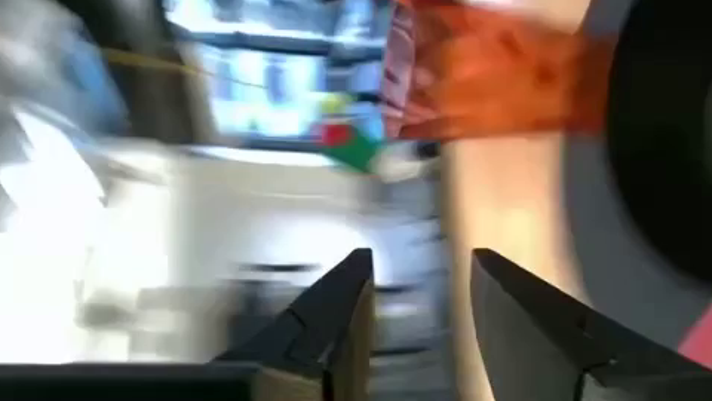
What's the range from the camera to the surface at <214, 279>? [feet] Leave out the unit.

13.0

How far into the scene is the surface at <122, 198>, counting from the camera? [feet] Leave out the unit.

12.8

Please compute the straight-line distance between the surface at <537, 45> and the surface at <267, 57>. [feet] Leave out the unit.

12.8

Camera-wise, the surface at <46, 219> or the surface at <537, 45>, which is closer?

surface at <537, 45>

